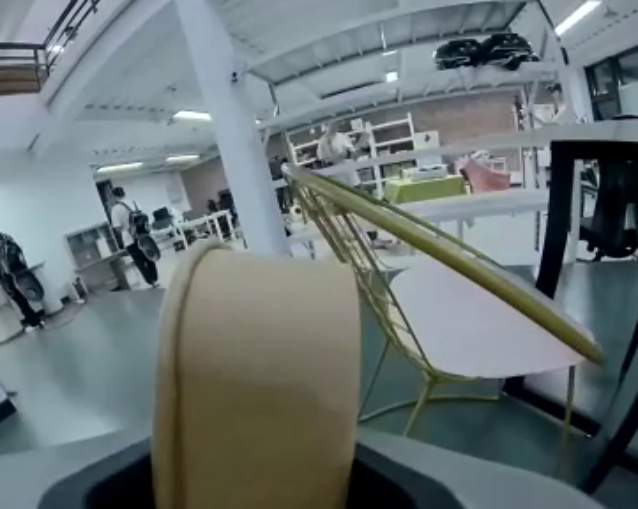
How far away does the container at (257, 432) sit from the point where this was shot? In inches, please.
2.7 inches.
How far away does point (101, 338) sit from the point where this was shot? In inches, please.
58.9 inches.
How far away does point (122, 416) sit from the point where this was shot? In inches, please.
29.6 inches.
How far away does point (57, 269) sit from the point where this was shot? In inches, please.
111.0 inches.
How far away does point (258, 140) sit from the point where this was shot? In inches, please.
69.8 inches.
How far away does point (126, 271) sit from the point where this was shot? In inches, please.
149.5 inches.
